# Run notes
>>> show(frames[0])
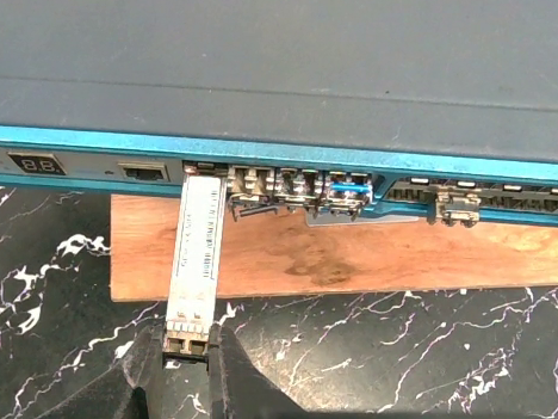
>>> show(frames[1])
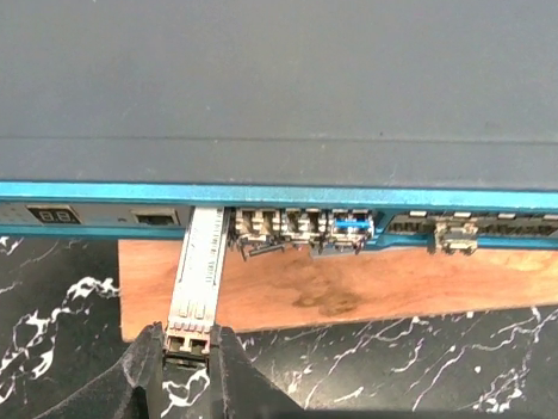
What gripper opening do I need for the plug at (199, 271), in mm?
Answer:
About 12 mm, judging by the image.
